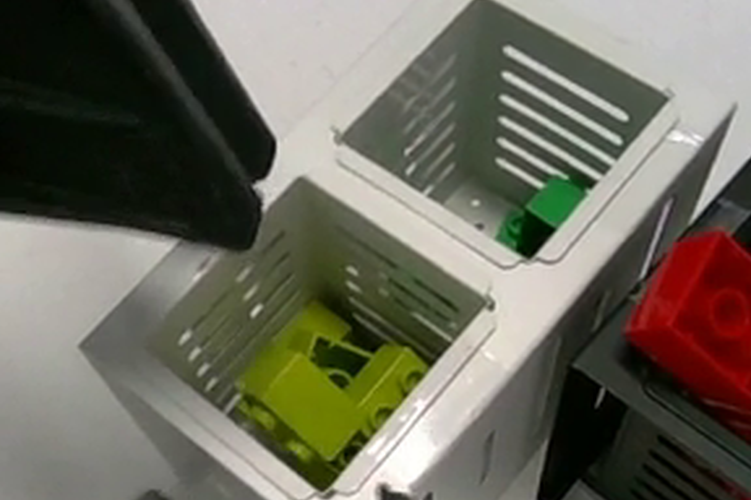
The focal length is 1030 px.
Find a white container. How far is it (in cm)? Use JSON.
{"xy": [488, 89], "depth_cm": 37.5}
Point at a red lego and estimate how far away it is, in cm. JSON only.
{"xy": [721, 324], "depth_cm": 26.8}
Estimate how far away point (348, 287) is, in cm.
36.6
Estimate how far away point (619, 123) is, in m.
0.340
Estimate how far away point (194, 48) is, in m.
0.253
